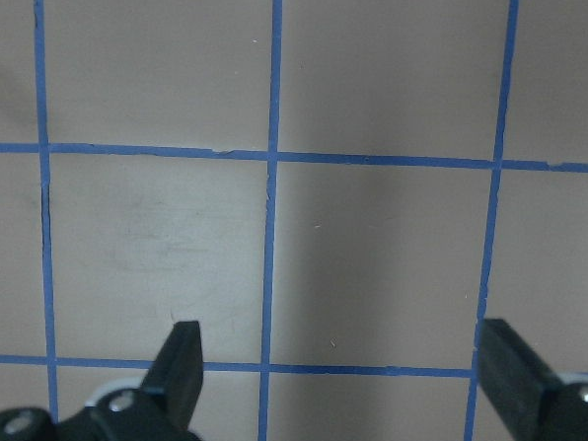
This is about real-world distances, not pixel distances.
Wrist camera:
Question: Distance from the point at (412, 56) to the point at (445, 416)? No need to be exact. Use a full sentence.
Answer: Going straight from the point at (445, 416) to the point at (412, 56) covers 399 mm.

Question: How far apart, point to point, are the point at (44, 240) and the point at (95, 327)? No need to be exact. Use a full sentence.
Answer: The actual distance between the point at (44, 240) and the point at (95, 327) is close to 108 mm.

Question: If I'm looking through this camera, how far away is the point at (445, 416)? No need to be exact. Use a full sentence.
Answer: The range from the camera to the point at (445, 416) is 524 mm.

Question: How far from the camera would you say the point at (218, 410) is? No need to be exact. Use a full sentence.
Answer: The camera sees the point at (218, 410) at a depth of 526 mm.

